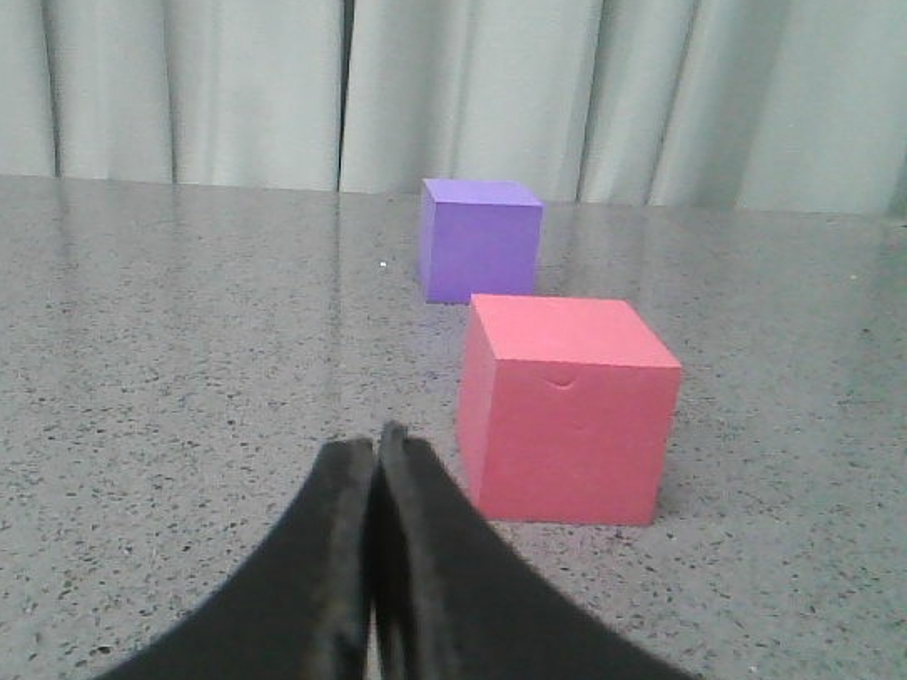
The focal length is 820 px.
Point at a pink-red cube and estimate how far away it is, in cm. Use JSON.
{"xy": [570, 383], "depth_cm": 25.8}
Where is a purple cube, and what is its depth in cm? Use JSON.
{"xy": [478, 224], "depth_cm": 45.5}
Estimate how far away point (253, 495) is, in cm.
28.2
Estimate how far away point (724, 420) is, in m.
0.353
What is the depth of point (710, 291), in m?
0.518
